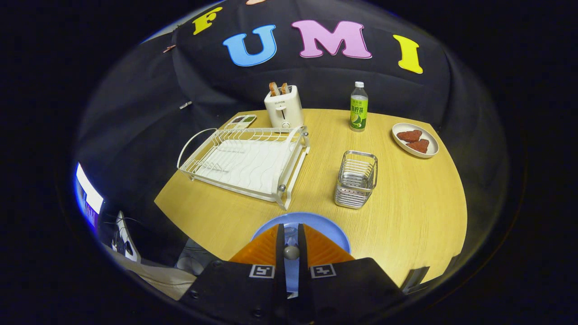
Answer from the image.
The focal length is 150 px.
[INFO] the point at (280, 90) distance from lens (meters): 0.531
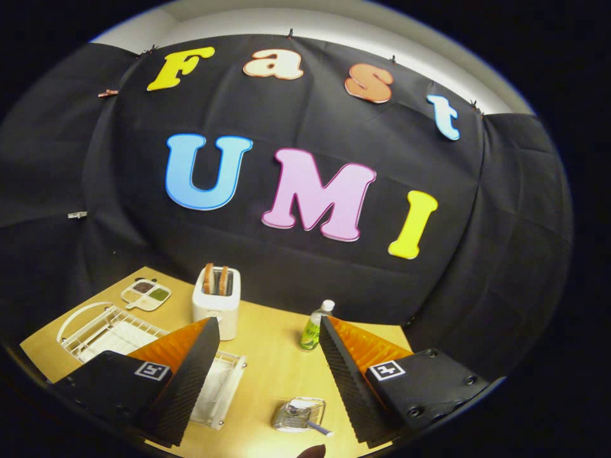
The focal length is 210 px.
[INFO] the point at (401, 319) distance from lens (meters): 0.869
